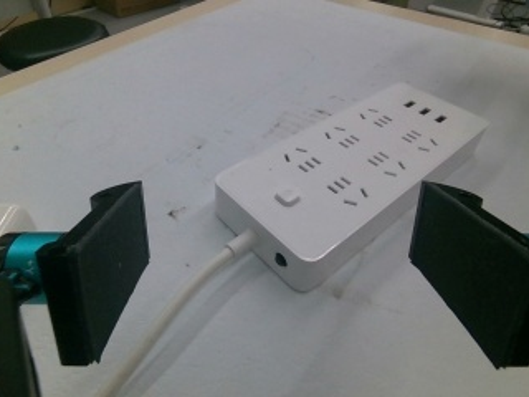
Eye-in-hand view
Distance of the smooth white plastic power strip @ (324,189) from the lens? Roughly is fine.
23 cm
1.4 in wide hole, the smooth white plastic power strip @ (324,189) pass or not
No
